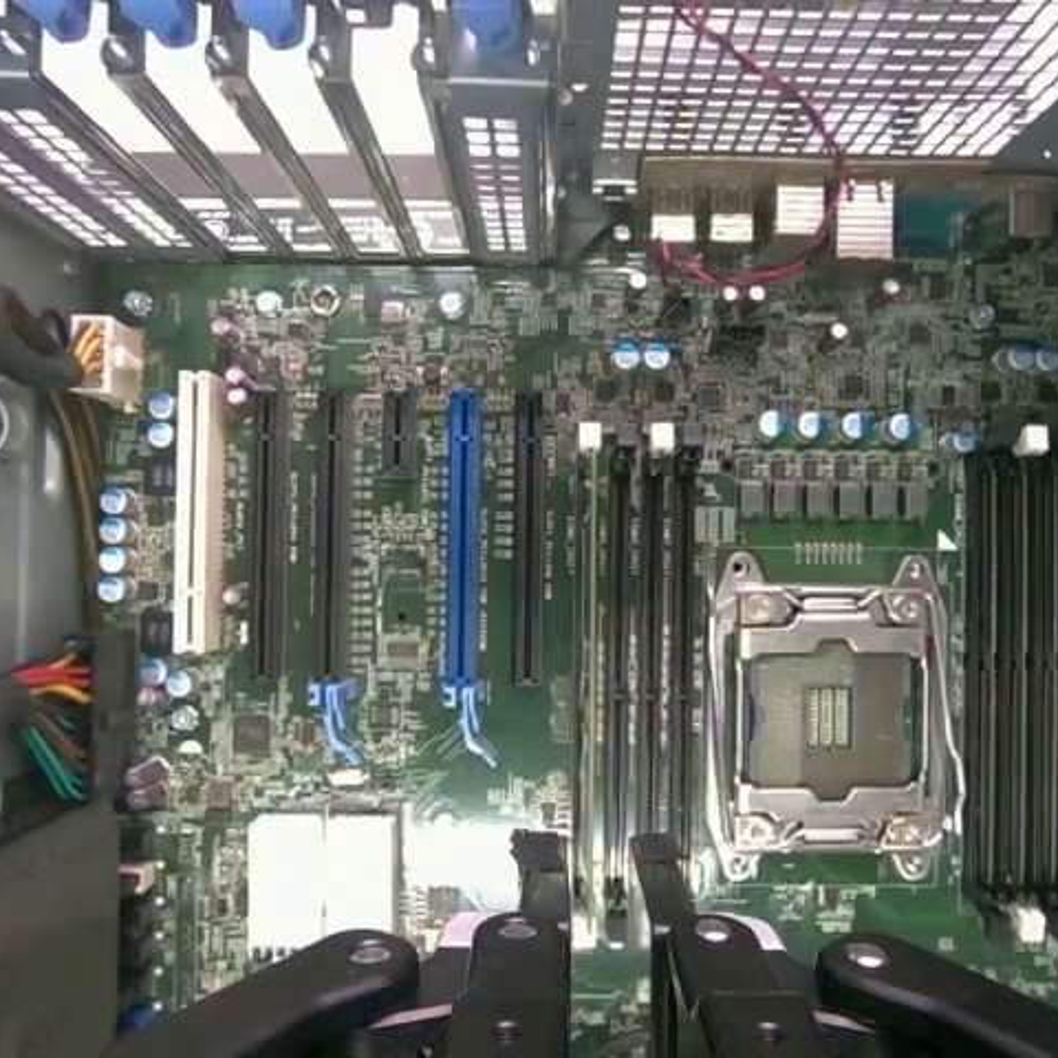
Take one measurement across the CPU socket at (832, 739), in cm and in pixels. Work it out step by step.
True span ~ 8.3 cm
Edges: (831, 586), (834, 850)
Span in pixels = sqrt((834 - 831)**2 + (850 - 586)**2) = 264 px
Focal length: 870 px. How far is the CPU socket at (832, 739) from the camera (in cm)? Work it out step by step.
Distance = focal length * true span / span in pixels = 870 * 8.3 / 264 = 27.4 cm
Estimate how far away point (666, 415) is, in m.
0.274
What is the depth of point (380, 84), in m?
0.175
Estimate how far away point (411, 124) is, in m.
0.190
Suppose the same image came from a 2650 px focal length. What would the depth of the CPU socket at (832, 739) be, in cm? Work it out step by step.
Distance = focal length * true span / span in pixels = 2650 * 8.3 / 264 = 83.3 cm
